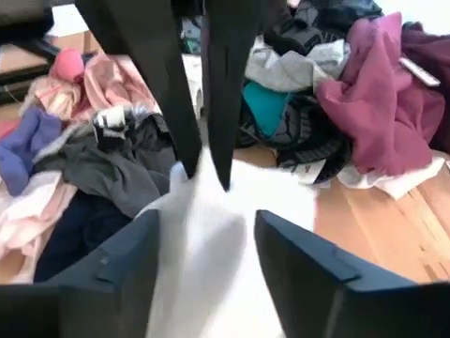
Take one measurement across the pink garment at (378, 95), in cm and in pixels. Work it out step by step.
Actual span ≈ 19.6 cm
Opposite edges: (348, 36), (416, 168)
Span in pixels = √((416 − 348)² + (168 − 36)²) = 148 px
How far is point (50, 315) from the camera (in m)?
0.035
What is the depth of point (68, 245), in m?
0.347
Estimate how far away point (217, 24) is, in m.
0.098
